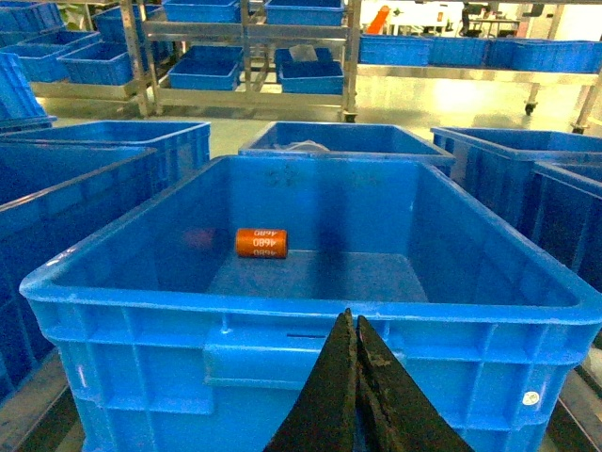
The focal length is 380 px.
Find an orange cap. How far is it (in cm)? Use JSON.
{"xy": [261, 241], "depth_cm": 58.8}
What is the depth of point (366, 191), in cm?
59.5
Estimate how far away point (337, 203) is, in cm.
60.3
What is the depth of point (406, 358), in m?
0.199
